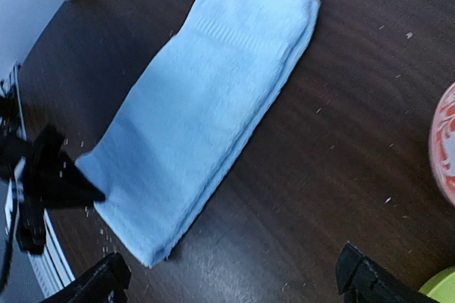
Q1. Suppose the round red-patterned white bowl at [449, 132] moved straight down the image without any sideways drift. Would it end up in the right half of the frame?
1. no
2. yes
A1. 2

Q2. If the camera swivels sideways, in which direction, left or right, is the round red-patterned white bowl at [449, 132] lost before it is ever centred?
1. left
2. right
A2. 1

